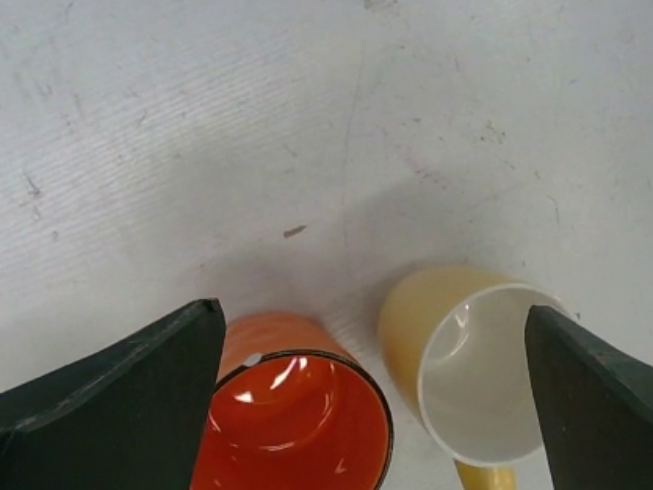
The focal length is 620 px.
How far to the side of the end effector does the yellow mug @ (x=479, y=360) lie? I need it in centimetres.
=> Right: 5.5cm
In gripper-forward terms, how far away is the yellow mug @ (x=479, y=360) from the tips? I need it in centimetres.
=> 9.6cm
